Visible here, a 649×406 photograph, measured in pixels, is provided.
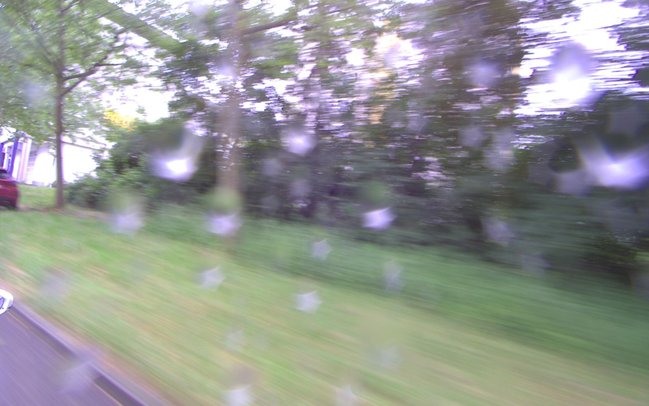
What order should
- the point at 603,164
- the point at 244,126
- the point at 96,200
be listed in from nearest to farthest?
the point at 603,164 → the point at 244,126 → the point at 96,200

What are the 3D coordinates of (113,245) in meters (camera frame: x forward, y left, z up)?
(6.95, 4.42, -0.67)

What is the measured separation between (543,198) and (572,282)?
6.77 ft

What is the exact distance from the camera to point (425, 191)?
1361cm

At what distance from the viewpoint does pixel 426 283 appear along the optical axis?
18.2 ft

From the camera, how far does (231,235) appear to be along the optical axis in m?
7.28

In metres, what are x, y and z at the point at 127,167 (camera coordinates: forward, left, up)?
(19.94, 11.87, 2.57)

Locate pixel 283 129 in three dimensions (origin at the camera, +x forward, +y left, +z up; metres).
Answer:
(13.24, 1.70, 3.14)

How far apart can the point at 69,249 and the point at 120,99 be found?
12.5 metres

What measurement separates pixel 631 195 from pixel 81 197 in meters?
21.2

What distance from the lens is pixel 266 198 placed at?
1243 centimetres

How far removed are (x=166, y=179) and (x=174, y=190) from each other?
0.89 m

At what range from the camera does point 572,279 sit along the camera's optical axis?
8054 mm

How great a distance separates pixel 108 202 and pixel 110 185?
1851 millimetres

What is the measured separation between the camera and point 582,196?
23.2ft

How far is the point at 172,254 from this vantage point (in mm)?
6699

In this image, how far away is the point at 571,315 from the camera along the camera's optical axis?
4959mm

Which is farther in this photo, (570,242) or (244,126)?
(244,126)

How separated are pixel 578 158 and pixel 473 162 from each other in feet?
15.9

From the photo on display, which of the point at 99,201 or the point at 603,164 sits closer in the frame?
the point at 603,164

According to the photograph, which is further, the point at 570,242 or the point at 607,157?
the point at 607,157

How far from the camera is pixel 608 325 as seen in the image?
481cm

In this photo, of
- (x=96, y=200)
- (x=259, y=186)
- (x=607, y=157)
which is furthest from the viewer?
(x=96, y=200)
